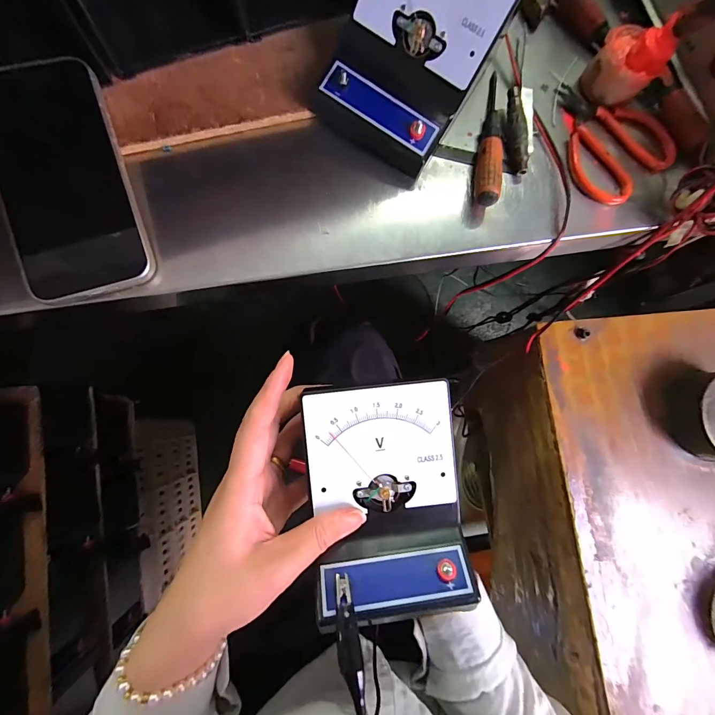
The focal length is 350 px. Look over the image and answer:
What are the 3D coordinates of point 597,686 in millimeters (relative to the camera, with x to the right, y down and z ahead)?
(237, 325, 349)

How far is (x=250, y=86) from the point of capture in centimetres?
26.5

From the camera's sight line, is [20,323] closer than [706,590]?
No

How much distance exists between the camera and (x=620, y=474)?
0.374 m

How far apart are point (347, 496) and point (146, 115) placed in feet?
0.983

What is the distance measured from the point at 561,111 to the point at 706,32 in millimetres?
118

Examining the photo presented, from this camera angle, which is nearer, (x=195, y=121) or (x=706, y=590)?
(x=195, y=121)

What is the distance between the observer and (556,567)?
38.9 cm

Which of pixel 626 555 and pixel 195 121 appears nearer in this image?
pixel 195 121

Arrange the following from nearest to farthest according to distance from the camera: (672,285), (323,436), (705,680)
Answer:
(323,436) < (705,680) < (672,285)

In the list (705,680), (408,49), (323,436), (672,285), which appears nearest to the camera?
(323,436)

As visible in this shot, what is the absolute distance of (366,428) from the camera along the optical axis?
0.729 ft

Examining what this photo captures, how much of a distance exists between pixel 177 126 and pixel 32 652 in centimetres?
49.6

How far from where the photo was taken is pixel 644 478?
37.4cm

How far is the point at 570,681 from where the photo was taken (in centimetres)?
38.5

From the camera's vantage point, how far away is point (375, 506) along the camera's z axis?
0.227 m

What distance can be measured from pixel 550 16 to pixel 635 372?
35.8cm

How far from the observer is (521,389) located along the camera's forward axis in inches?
16.85

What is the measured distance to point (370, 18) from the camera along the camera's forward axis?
240mm

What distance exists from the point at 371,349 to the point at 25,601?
1.392 feet

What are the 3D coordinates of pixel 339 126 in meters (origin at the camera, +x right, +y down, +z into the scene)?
(-0.014, -0.178, 0.273)

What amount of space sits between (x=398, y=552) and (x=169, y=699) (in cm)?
14.8

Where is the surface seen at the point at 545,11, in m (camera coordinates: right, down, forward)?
(0.165, -0.303, 0.310)
